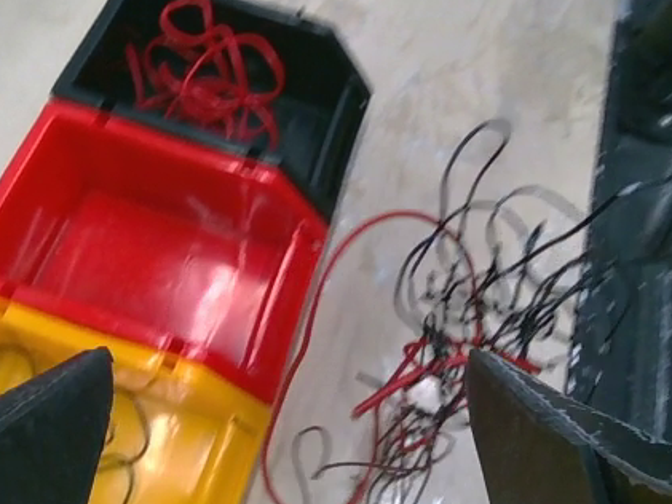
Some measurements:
Which is nearer to the camera, would you say: the point at column 8, row 329 or the point at column 610, row 90?
Answer: point at column 8, row 329
Which one is closer up, the point at column 503, row 259 or the point at column 337, row 11?
Answer: point at column 503, row 259
The point at column 61, row 201 is how far from the camera? In meters, please.
Answer: 0.39
Estimate, in the real 3D scene, the distance from the point at column 610, row 90 to the point at column 610, row 332. In meters, please.
Answer: 0.23
Estimate, in the real 3D scene, the distance from the point at column 8, row 329 to the point at column 503, row 259. In meters, please.
Answer: 0.32
